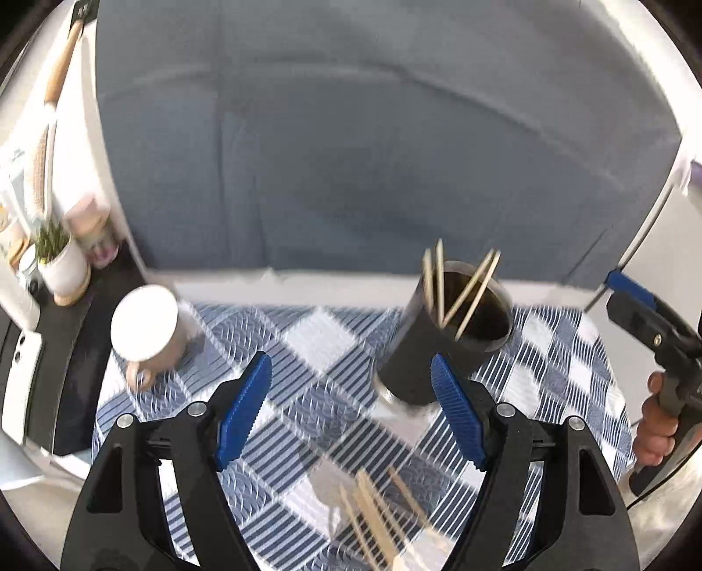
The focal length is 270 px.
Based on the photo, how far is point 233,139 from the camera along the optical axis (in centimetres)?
25.1

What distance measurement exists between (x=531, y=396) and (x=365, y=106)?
0.475 m

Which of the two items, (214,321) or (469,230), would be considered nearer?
(214,321)

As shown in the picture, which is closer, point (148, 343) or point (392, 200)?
point (148, 343)

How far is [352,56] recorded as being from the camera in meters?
0.197

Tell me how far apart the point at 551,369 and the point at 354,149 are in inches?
19.48

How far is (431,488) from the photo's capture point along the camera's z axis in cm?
24.2

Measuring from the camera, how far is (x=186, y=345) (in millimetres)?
307

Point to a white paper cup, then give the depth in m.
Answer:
(146, 320), 0.253 m

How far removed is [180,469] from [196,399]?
0.906 ft

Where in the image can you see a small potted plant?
(59, 259)

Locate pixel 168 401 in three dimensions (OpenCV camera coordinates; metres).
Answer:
(-0.221, 0.140, 0.252)

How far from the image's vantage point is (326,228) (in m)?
0.365

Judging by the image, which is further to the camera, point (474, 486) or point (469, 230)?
point (469, 230)

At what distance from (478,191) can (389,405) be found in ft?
1.021

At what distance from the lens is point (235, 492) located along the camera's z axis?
20.6cm

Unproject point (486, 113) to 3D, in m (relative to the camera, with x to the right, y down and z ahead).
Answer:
(0.165, -0.207, 0.246)

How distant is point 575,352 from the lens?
0.422 metres

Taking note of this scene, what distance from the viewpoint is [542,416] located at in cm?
31.8
